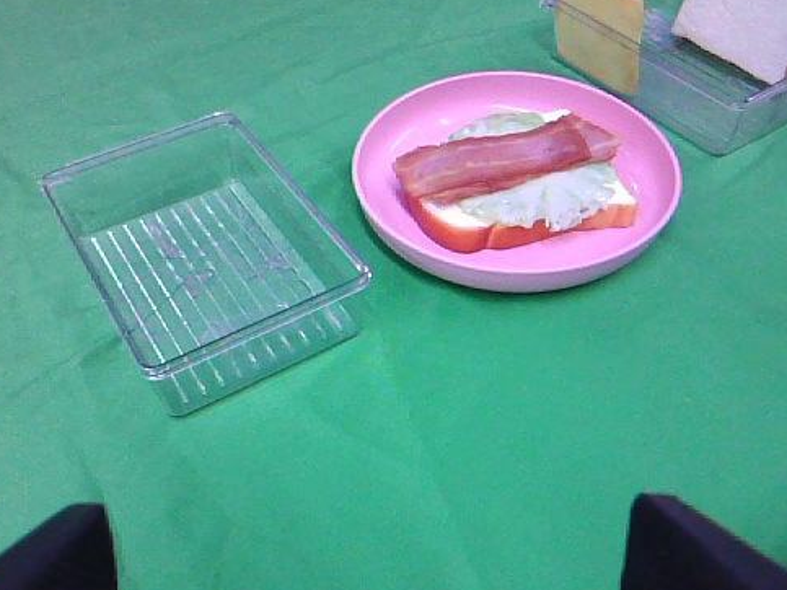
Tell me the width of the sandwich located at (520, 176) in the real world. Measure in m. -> 0.138 metres
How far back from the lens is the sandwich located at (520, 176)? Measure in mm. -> 518 millimetres
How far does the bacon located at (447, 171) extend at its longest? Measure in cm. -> 14.8 centimetres
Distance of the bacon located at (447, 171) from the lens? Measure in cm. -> 51.8 centimetres
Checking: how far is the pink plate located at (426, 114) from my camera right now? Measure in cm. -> 58.4 centimetres
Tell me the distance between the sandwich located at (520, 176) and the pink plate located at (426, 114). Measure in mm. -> 105 millimetres
